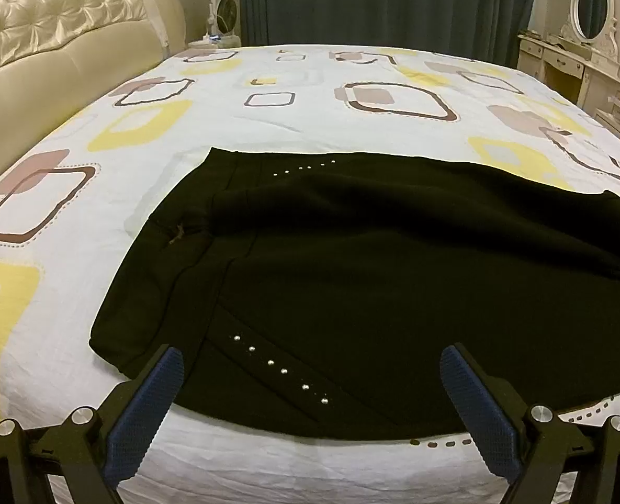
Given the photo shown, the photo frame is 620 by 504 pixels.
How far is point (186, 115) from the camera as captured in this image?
0.62 meters

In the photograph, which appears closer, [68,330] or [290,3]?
[68,330]

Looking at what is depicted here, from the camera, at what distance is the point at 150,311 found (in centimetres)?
23.0

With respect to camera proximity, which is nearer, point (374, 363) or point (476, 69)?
point (374, 363)

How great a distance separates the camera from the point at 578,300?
0.24 metres

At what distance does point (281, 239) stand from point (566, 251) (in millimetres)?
316

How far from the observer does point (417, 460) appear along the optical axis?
167 millimetres

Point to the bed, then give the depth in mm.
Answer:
(257, 473), 170 mm

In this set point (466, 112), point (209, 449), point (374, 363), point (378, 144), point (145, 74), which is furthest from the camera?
point (145, 74)

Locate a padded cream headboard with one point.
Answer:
[22, 44]

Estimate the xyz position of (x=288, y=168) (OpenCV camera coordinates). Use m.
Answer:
(-0.027, -0.106, 0.400)

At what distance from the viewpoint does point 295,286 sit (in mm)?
257

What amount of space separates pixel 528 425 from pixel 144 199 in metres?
0.45

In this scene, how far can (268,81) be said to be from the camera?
0.79 m

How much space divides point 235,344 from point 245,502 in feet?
0.38

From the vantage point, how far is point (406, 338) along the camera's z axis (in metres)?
0.22

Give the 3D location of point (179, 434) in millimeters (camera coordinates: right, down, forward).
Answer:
(-90, 124, 181)

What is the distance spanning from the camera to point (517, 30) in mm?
2081

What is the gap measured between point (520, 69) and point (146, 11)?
311.2cm
